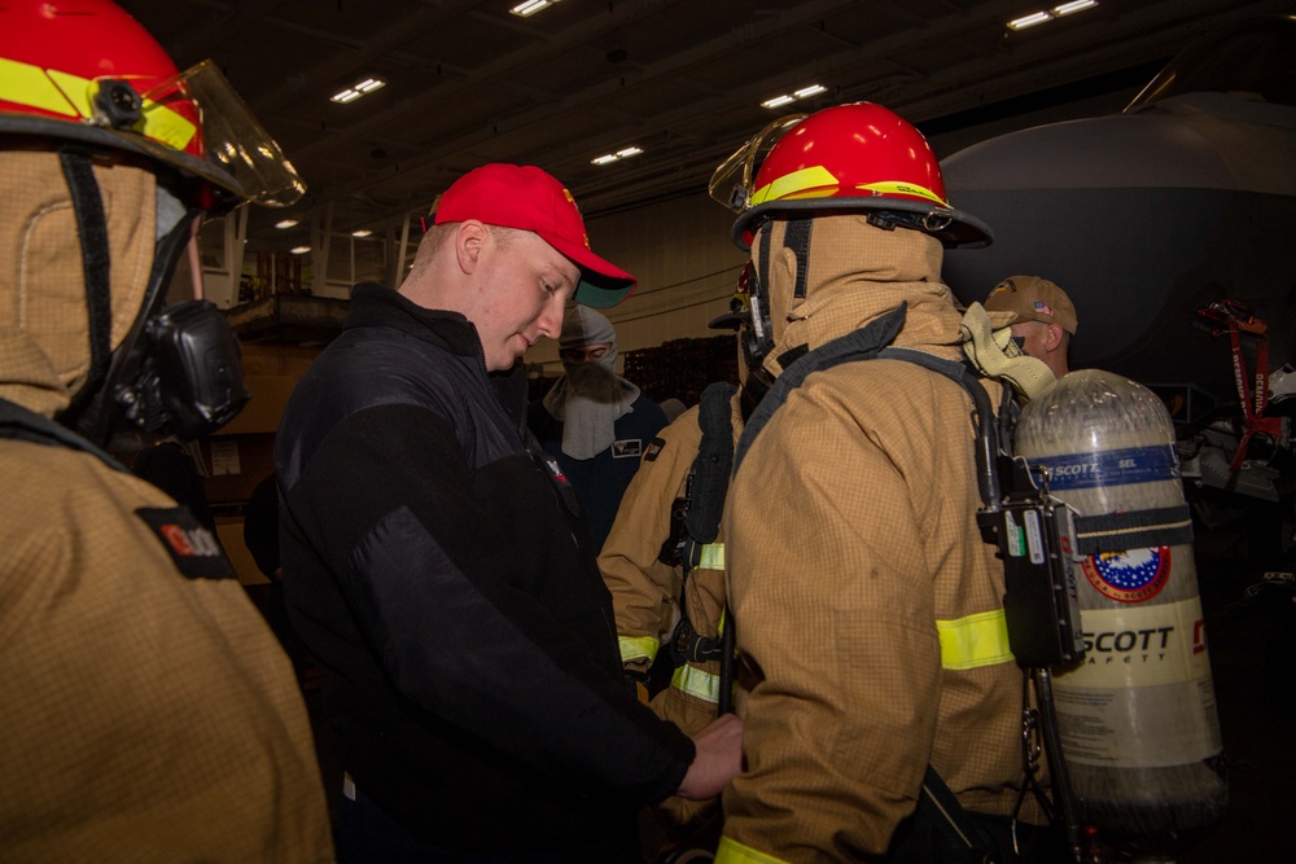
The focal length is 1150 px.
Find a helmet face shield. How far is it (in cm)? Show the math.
Position in the image: (228, 136)
Opposite edges: (170, 79), (294, 202)
Size in the image = √((294 - 170)² + (202 - 79)²) = 175 px
Real size ≈ 16.2 cm
Distance = focal length · real size / size in the image = 1150 · 16.2 / 175 = 106.5 cm
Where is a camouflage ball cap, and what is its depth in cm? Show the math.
Position in the image: (1033, 302)
Opposite edges: (992, 290), (1075, 312)
Size in the image = √((1075 - 992)² + (312 - 290)²) = 86 px
Real size ≈ 20.4 cm
Distance = focal length · real size / size in the image = 1150 · 20.4 / 86 = 272.8 cm
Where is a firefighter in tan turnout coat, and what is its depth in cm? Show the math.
Position in the image: (682, 573)
Opposite edges: (666, 852), (744, 272)
Size in the image = √((744 - 666)² + (852 - 272)²) = 585 px
Real size ≈ 83.3 cm
Distance = focal length · real size / size in the image = 1150 · 83.3 / 585 = 163.8 cm
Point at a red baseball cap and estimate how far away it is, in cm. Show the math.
Position in the image: (537, 216)
Opposite edges: (464, 175), (633, 289)
Size in the image = √((633 - 464)² + (289 - 175)²) = 204 px
Real size ≈ 24.3 cm
Distance = focal length · real size / size in the image = 1150 · 24.3 / 204 = 137.0 cm
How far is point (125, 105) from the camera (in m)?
0.916
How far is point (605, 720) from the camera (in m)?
1.081
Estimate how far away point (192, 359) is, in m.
0.957
